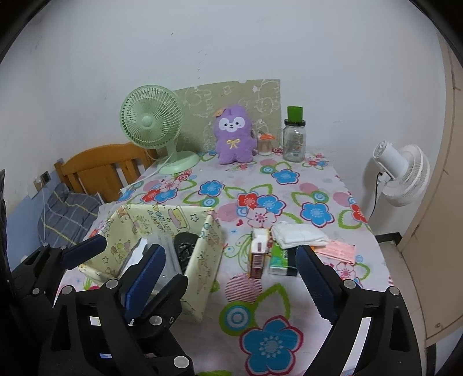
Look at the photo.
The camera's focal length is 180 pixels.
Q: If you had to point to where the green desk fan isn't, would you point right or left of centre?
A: right
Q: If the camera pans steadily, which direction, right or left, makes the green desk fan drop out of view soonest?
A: right
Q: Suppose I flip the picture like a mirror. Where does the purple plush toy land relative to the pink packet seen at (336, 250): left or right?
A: right
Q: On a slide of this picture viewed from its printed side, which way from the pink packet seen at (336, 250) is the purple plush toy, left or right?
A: left
